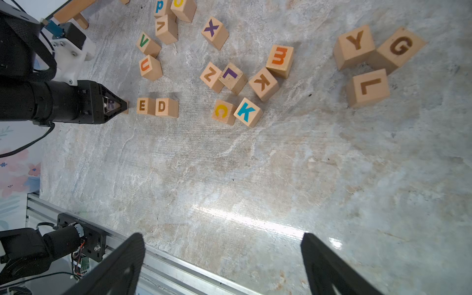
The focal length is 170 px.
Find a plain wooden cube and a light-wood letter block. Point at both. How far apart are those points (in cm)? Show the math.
Plain wooden cube: at (215, 33), depth ≈ 26.3 cm
Light-wood letter block: at (233, 78), depth ≈ 24.9 cm
Offset in the image plane ≈ 7.7 cm
Depth offset = 26.3 − 24.9 = 1.4 cm
Distance = √(offset in the image plane² + depth offset²) = √(7.7² + 1.4²) = 7.8 cm
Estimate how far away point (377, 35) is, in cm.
20.8
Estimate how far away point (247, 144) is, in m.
0.271
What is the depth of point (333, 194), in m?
0.224
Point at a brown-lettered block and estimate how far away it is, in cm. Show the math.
Position in the image: (404, 44)
Edge pixels: (386, 41), (405, 62)
Span in the image = √((405 − 386)² + (62 − 41)²) = 28 px
True span ≈ 3.0 cm
Distance from the camera = focal length × true span ÷ span in the image = 170 × 3.0 ÷ 28 = 18.2 cm
